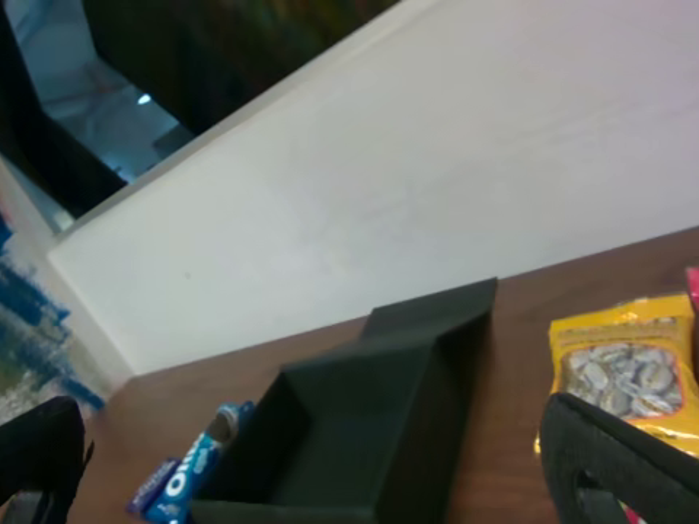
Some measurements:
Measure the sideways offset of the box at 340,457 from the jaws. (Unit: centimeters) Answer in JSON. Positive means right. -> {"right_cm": 3.4}
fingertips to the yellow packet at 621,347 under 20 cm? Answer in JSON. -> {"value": false}
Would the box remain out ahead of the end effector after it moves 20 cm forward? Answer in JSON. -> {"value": true}
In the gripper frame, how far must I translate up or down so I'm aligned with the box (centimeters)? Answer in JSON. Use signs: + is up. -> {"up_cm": -31.4}
